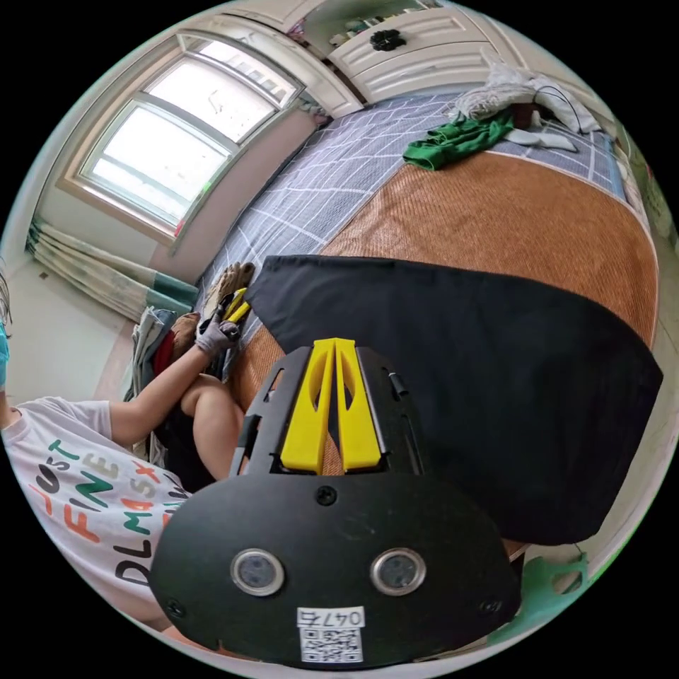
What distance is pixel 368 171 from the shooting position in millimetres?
684

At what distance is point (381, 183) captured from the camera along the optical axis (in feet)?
1.96

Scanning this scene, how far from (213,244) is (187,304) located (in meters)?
0.81

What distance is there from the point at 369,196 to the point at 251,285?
67.0 cm

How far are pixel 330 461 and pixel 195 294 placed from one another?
2592 millimetres

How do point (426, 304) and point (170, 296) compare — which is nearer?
point (426, 304)

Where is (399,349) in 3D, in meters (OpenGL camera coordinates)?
(0.104, 0.000, -0.364)

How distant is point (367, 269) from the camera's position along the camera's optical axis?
0.47m

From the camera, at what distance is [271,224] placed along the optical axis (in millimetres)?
1155

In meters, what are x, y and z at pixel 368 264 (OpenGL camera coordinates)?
(0.064, 0.209, -0.475)

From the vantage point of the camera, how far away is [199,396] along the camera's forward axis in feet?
1.78

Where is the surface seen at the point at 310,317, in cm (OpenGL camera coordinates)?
(-8.5, 8.2, -52.7)

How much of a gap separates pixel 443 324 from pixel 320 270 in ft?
1.31

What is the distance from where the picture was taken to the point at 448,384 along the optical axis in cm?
29.8

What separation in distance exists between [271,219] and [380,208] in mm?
1023

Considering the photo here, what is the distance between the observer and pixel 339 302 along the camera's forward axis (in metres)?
0.48

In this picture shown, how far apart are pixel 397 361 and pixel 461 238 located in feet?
1.03

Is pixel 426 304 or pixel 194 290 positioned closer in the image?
pixel 426 304

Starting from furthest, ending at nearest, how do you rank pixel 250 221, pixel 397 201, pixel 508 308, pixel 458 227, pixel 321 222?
pixel 250 221 > pixel 321 222 > pixel 397 201 > pixel 458 227 > pixel 508 308

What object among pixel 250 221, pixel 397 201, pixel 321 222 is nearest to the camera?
pixel 397 201

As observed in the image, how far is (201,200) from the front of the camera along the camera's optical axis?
5.300ft

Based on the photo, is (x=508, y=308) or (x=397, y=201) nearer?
(x=508, y=308)

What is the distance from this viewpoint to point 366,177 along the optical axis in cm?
67.7
